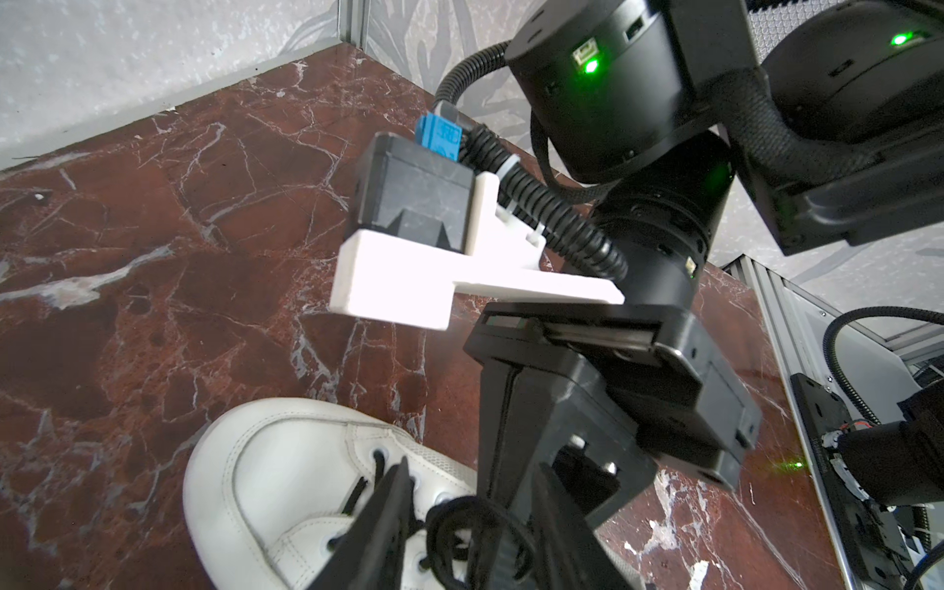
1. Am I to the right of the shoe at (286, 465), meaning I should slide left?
yes
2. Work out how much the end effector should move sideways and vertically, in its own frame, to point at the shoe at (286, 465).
Move the gripper 8.4 cm to the left and 4.9 cm down.
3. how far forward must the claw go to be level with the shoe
About 4.4 cm along the axis.
